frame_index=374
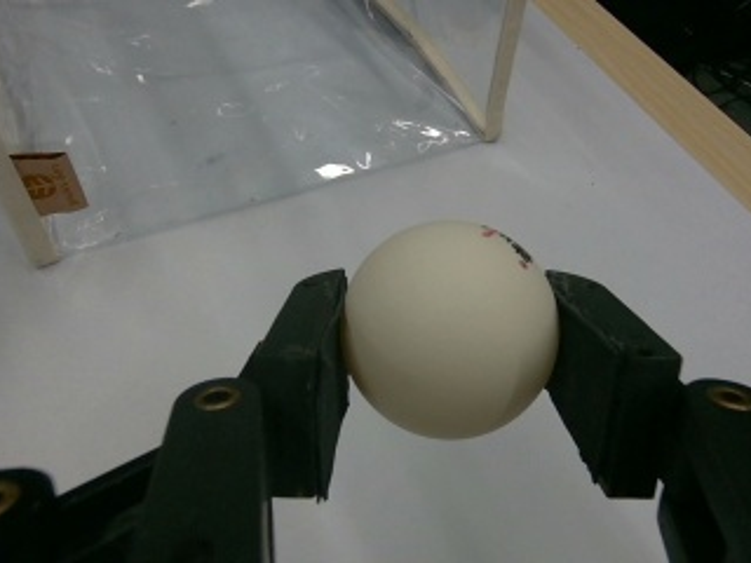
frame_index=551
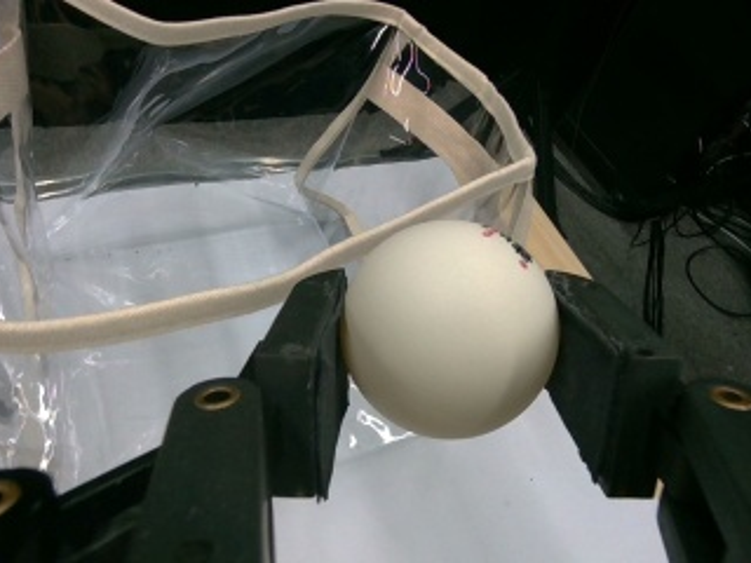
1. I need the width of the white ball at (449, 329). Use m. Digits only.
0.037
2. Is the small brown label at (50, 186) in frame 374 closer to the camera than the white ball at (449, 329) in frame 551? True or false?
False.
